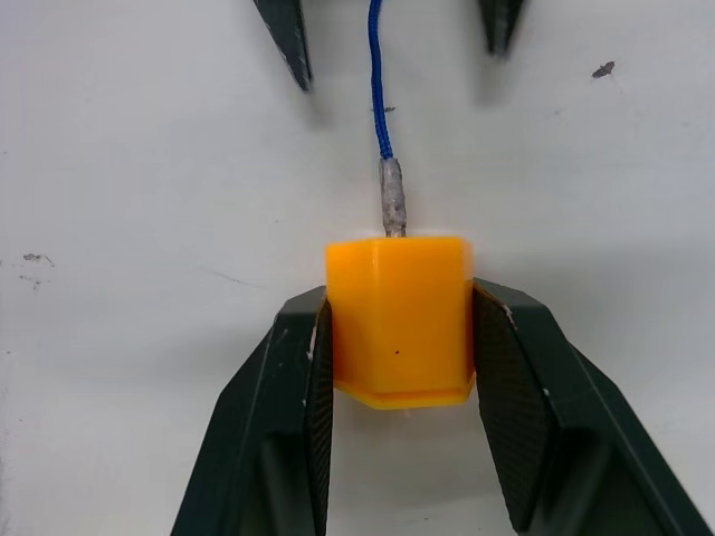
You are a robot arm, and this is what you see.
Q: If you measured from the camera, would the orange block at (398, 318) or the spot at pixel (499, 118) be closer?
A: The orange block at (398, 318)
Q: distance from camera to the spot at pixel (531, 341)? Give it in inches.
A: 2.7 inches
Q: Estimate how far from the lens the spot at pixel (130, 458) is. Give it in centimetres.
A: 10.1 centimetres
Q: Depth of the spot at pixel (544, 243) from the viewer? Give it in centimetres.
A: 10.8 centimetres
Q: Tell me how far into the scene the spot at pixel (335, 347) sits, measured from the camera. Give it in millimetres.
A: 88 millimetres
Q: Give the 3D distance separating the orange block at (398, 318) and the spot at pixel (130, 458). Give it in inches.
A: 2.9 inches
